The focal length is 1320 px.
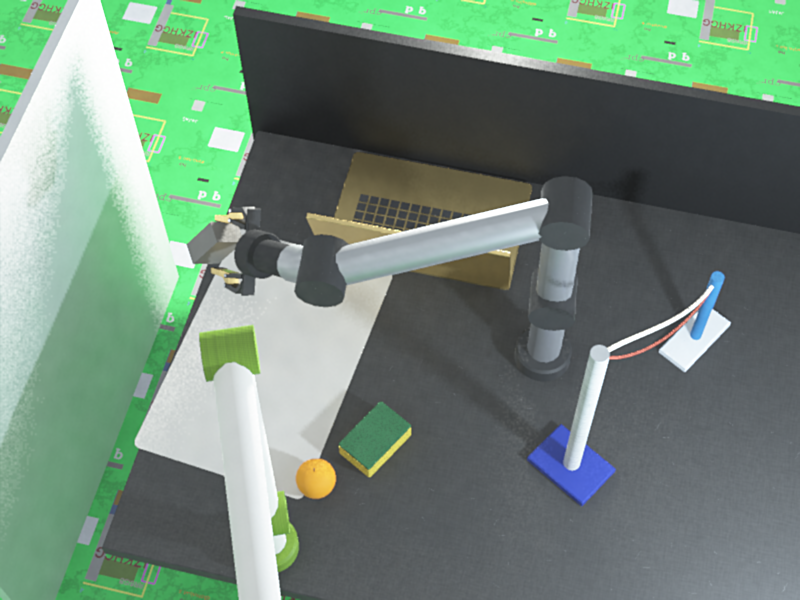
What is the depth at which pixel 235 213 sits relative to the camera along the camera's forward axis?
2.004 meters

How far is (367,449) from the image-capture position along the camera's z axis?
2104mm

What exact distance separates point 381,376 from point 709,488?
56.1cm

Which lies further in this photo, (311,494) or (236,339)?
(311,494)

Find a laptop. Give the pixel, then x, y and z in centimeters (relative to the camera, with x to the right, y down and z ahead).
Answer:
[421, 205], at (3.9, -16.9, 237.1)

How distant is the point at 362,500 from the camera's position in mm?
2098

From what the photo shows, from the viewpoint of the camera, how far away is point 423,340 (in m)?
2.245

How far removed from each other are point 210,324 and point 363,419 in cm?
33.3

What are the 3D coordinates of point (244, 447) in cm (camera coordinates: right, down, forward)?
(-18.9, 18.0, 161.0)

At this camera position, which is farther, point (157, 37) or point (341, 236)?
point (157, 37)

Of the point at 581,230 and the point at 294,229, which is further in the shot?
the point at 294,229

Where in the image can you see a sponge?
[375,439]

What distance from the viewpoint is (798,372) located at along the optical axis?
2209 mm

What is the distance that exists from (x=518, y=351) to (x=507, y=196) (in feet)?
1.081

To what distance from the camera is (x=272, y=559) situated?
1581 millimetres

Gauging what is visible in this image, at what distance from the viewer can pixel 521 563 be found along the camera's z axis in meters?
2.043

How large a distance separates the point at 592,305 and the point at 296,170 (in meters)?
0.597

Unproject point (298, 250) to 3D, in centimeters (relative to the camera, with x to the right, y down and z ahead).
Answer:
(-14.5, -7.1, 188.5)

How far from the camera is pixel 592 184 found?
7.778 ft
